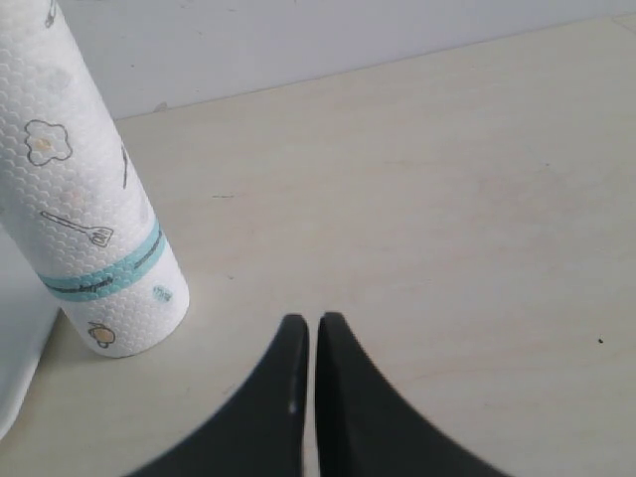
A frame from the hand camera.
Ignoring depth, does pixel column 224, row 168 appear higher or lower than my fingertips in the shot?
higher
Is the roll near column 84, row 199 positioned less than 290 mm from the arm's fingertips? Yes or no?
yes
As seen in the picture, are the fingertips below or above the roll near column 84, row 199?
below
